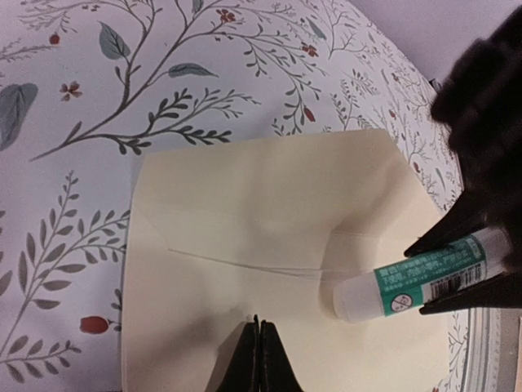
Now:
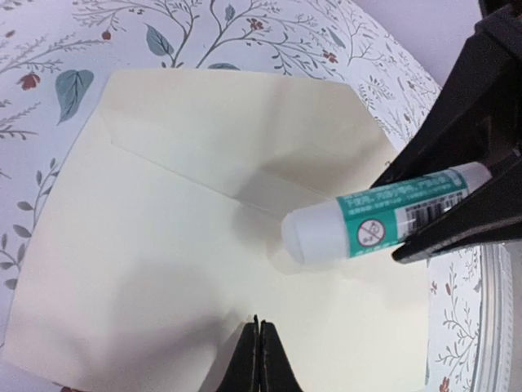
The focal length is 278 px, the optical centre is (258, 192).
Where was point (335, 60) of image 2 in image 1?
[315, 54]
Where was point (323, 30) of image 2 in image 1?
[302, 20]
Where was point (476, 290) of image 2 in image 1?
hidden
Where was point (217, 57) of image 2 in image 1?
[180, 56]
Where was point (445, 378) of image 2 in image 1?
[434, 389]
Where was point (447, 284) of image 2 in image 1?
hidden
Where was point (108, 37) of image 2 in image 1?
[56, 41]
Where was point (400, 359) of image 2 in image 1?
[388, 380]
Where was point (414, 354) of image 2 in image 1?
[403, 372]
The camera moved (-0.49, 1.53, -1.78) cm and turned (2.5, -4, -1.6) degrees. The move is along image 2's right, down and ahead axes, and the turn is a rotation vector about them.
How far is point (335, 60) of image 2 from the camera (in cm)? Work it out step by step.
Match in image 1: (315, 54)
Lens distortion: too large to triangulate
Depth ≈ 22.8 cm
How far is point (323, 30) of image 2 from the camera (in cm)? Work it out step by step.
Match in image 1: (302, 20)
Lens distortion: too large to triangulate
Depth ≈ 24.7 cm
